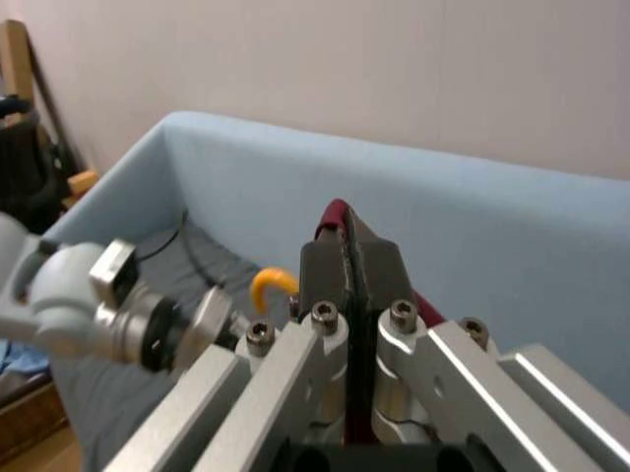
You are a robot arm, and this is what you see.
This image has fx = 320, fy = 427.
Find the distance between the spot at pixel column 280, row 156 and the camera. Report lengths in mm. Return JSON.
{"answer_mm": 909}
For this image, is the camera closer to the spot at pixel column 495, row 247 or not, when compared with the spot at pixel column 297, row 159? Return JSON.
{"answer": true}
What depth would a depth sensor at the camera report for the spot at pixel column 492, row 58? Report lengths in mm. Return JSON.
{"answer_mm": 578}
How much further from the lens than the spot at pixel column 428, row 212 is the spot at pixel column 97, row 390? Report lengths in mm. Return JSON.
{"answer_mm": 147}
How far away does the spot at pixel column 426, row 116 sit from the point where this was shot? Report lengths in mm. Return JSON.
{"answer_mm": 700}
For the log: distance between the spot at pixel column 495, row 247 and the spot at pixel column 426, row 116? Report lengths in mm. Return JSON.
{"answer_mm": 257}
